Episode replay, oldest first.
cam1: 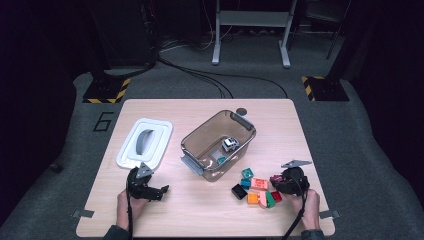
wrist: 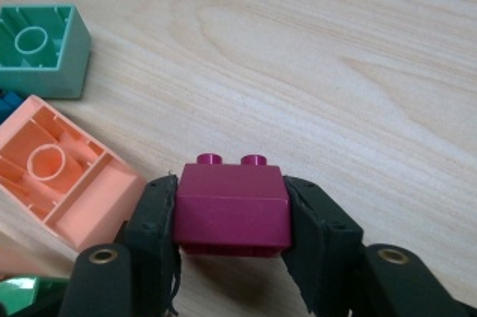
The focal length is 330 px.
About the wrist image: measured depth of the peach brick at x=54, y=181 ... 108 millimeters
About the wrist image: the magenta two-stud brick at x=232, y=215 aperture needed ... 28 millimeters
